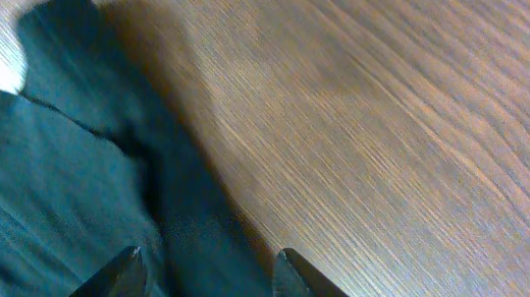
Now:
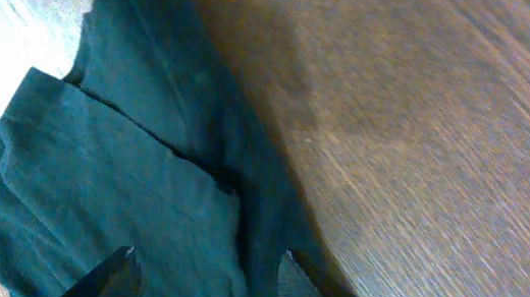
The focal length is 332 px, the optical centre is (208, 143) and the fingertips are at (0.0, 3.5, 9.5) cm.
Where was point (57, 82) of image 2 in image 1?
[11, 96]
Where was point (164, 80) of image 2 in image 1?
[77, 79]
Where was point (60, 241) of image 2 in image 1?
[23, 225]
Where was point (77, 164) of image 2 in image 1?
[29, 158]
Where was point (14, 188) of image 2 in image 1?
out of view
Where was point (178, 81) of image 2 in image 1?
[90, 78]
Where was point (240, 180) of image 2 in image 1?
[147, 150]
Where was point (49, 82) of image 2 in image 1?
[4, 97]
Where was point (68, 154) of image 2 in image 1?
[22, 151]
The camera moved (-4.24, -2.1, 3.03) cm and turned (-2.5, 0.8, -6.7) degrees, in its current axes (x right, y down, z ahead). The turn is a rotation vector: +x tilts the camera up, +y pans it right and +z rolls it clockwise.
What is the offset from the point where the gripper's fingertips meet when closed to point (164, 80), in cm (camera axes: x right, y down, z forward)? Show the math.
Match in image 1: (77, 79)
Lens distortion: small
With the camera's turn undone = (77, 79) rotated by (2.5, -0.8, 6.7) degrees = (80, 48)
Disparity in x = 80 - 164 = -84 px
Pixels from centre = 80 - 208 = -128 px
Depth = (focal length · move right - pixels from centre · move ahead) / disparity = (332 · (-4.24) - (-128) · 3.03) / (-84) = (-1407.68 - (-387.84)) / (-84) = -1019.84 / (-84) = 12.1 cm
Right of the camera = (x - centre x) · depth / focal length = (164 - 208) · 12.1 / 332 = -1.6 cm
Down from the camera = (y - centre y) · depth / focal length = (80 - 143) · 12.1 / 332 = -2.3 cm
Offset = (right, down, depth) - fingertips = (-1.6, -2.3, 12.1) - (0.0, 3.5, 9.5) = (-1.6, -5.8, 2.6) cm
Would closing now pinch that exact spot? no
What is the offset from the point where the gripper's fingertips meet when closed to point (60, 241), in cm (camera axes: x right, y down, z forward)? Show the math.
Match in image 1: (23, 225)
Lens distortion: small
With the camera's turn undone = (23, 225) rotated by (2.5, -0.8, 6.7) degrees = (11, 188)
Disparity in y = 188 - 241 = -53 px
Pixels from centre = 188 - 143 = 45 px
Depth = (focal length · move down - pixels from centre · move ahead) / disparity = (332 · (-2.1) - 45 · 3.03) / (-53) = (-697.2 - 136.35) / (-53) = -833.55 / (-53) = 15.7 cm
Right of the camera = (x - centre x) · depth / focal length = (60 - 208) · 15.7 / 332 = -7.0 cm
Down from the camera = (y - centre y) · depth / focal length = (241 - 143) · 15.7 / 332 = 4.6 cm
Offset = (right, down, depth) - fingertips = (-7.0, 4.6, 15.7) - (0.0, 3.5, 9.5) = (-7.0, 1.1, 6.2) cm
Would closing now pinch that exact spot? no
